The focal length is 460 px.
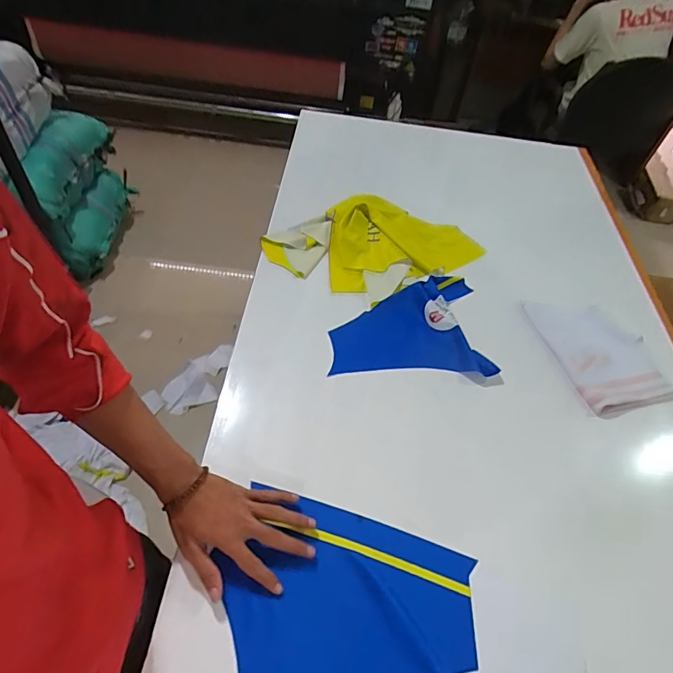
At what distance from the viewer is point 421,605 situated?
1.730ft

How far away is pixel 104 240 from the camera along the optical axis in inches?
78.45

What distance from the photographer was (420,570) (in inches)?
21.67

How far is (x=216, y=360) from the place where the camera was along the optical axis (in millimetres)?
1757

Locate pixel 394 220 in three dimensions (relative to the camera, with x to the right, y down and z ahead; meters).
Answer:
(0.120, -0.237, 0.932)

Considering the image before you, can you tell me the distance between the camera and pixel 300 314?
812mm

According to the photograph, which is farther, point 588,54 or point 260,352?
point 588,54

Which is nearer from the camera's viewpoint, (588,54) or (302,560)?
(302,560)

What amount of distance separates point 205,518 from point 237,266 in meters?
2.18

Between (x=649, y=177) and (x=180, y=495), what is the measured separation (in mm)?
2197

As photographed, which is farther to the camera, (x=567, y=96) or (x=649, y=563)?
(x=567, y=96)

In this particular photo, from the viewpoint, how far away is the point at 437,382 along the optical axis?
2.414 feet

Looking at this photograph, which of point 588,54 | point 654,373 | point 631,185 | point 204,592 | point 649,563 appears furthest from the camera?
point 631,185

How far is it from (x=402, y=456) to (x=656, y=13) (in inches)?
60.31

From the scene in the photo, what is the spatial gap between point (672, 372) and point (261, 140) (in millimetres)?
2397

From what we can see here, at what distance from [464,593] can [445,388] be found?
29.8 cm

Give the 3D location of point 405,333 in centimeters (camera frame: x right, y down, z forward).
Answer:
(11.6, -0.5, 76.5)

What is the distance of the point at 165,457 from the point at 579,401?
0.60m

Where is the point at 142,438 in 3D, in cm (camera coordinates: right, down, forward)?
(-21.3, 11.2, 50.0)

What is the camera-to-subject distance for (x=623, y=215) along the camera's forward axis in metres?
2.12

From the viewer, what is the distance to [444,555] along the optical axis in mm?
559

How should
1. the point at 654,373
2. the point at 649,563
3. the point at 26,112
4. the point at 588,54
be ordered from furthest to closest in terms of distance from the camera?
the point at 26,112 > the point at 588,54 > the point at 654,373 > the point at 649,563

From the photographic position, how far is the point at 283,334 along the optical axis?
0.79 metres
